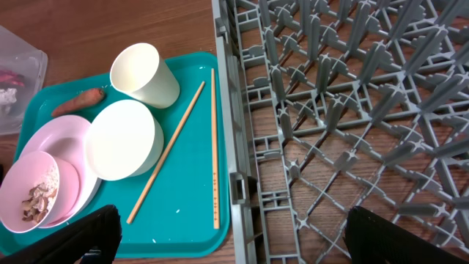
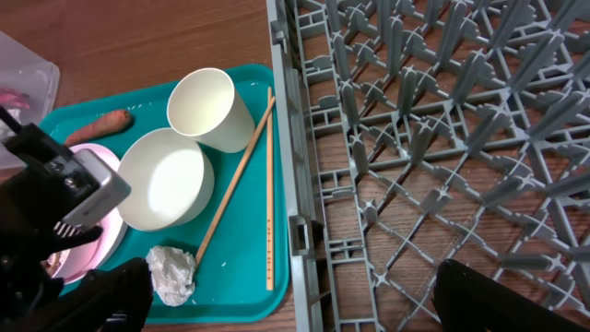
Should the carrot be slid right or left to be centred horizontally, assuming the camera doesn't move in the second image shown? Right
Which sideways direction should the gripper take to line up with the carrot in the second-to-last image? Left
